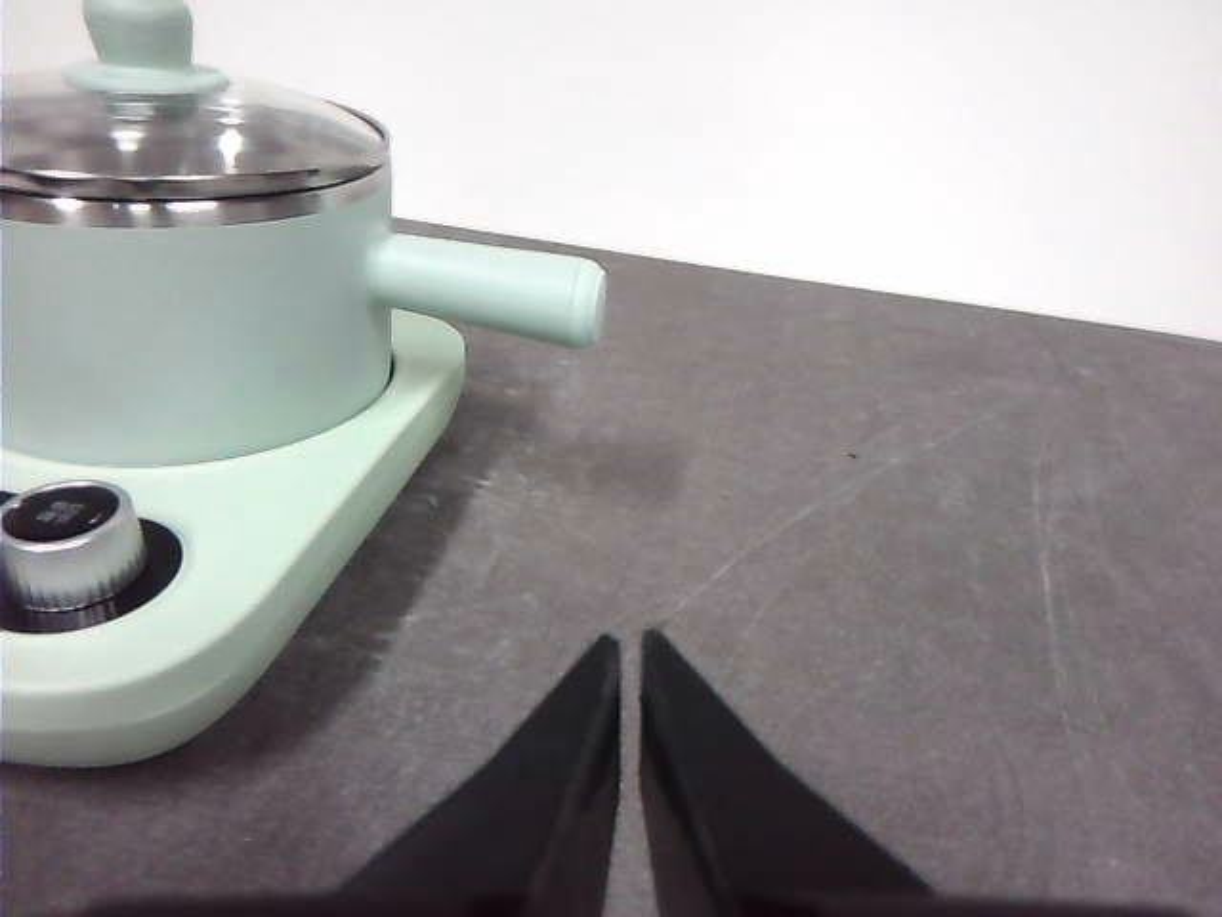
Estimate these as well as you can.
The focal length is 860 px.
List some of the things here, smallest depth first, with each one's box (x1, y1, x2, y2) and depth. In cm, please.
light green cooking pot: [0, 0, 605, 466]; 25.6 cm
light green induction cooker: [0, 0, 605, 766]; 27.4 cm

